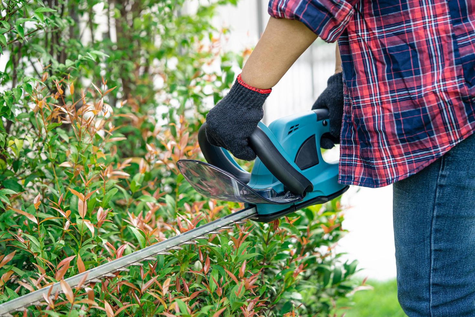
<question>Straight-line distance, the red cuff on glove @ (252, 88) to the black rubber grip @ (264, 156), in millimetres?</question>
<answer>Around 119 millimetres.</answer>
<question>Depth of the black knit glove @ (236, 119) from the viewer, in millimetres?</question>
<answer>That's 1004 millimetres.</answer>
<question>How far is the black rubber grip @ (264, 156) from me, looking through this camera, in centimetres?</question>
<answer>Roughly 103.8 centimetres.</answer>
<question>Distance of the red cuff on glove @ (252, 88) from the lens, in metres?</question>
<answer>It's roughly 0.989 metres from the lens.</answer>
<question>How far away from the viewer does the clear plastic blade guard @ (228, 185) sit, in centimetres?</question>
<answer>That's 105.9 centimetres.</answer>
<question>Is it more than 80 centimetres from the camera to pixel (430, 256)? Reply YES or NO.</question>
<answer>YES</answer>
